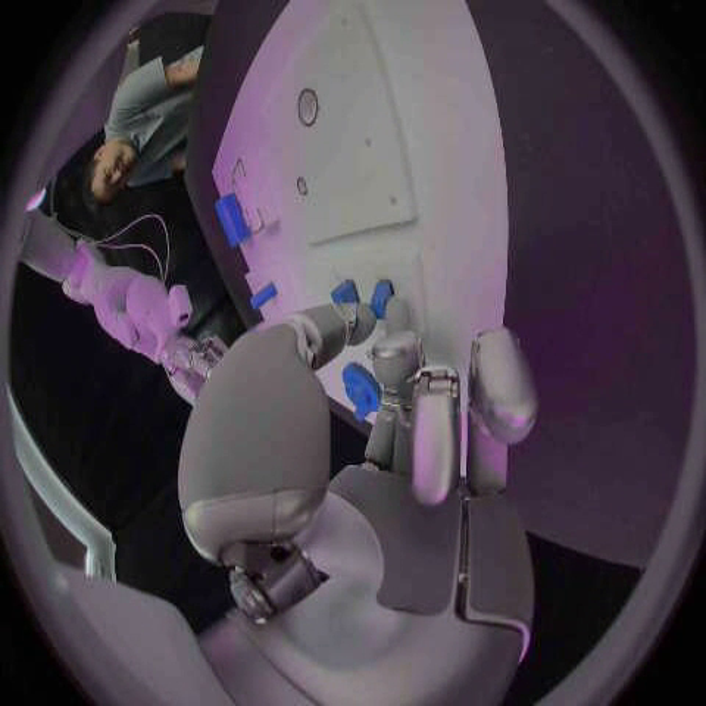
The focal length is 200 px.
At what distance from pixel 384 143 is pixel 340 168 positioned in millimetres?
35

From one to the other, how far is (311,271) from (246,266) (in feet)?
0.757

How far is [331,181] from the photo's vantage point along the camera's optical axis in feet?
0.385

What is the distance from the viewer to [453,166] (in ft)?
0.246

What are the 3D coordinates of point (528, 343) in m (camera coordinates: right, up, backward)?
(0.102, 0.004, -0.092)

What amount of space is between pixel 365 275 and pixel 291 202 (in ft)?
0.287

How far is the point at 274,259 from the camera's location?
0.236 m

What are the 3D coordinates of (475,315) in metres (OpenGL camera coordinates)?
(0.073, 0.018, -0.109)

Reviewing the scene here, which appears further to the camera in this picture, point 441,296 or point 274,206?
point 274,206

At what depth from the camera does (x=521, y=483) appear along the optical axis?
0.505 feet

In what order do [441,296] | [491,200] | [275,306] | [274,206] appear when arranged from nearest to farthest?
[491,200], [441,296], [274,206], [275,306]

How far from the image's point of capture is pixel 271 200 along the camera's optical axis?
0.571 feet

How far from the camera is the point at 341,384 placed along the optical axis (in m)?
0.307

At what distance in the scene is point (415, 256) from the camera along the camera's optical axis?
0.113m

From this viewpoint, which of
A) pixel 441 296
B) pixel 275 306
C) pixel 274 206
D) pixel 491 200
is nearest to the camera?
pixel 491 200

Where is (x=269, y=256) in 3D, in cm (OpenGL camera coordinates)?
(-11.4, 10.2, -24.1)

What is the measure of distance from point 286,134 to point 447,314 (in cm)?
16.3

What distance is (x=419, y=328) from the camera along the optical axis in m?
0.137

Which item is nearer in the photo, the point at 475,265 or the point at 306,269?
the point at 475,265

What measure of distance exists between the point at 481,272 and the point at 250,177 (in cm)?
21.3

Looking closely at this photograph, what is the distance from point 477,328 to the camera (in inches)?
4.42

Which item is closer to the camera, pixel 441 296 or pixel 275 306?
pixel 441 296

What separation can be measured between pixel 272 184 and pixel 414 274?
0.153 metres
